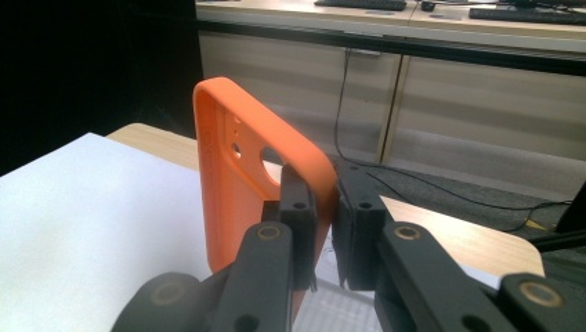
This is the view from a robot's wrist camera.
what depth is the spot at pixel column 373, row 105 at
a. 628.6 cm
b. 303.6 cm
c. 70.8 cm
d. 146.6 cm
d
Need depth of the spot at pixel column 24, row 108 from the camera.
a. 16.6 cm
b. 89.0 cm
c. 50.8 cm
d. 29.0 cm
b
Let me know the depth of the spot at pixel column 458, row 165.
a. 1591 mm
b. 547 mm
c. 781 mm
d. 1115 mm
a
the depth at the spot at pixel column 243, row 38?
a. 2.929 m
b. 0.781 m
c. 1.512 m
c
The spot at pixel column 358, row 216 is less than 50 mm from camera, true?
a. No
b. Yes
a
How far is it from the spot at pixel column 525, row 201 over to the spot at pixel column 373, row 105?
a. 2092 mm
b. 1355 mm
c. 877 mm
c
